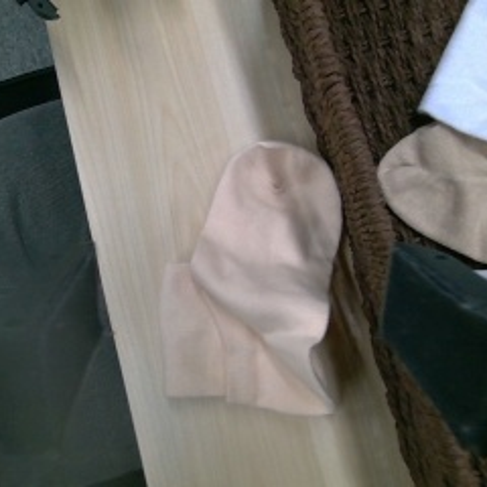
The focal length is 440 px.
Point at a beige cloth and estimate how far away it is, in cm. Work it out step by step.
Position in the image: (246, 297)
Edge pixels: (244, 402), (256, 145)
Apparent size = √((256 − 244)² + (402 − 145)²) = 257 px
True size ≈ 16.3 cm
Depth = focal length × true size / apparent size = 440 × 16.3 / 257 = 27.9 cm
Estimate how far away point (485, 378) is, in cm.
6.7
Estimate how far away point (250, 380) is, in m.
0.272
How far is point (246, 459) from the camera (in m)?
0.269
